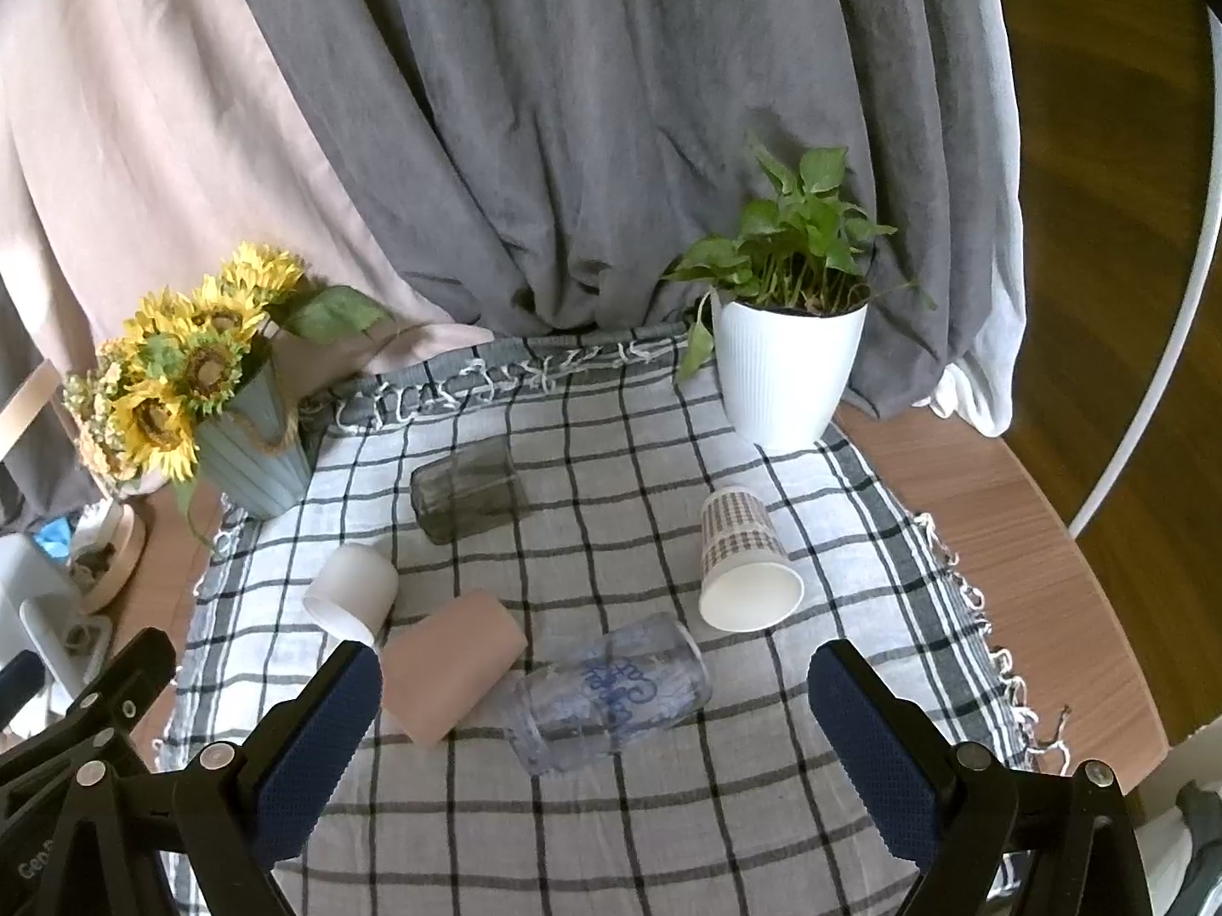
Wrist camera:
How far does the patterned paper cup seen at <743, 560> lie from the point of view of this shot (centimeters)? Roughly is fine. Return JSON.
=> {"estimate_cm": 33}
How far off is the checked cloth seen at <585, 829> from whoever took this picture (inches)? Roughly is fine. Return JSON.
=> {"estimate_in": 11}
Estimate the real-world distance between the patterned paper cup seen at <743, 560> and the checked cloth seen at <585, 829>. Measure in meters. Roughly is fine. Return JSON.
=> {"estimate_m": 0.20}
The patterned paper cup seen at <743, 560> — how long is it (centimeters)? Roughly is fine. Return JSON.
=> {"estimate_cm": 10}
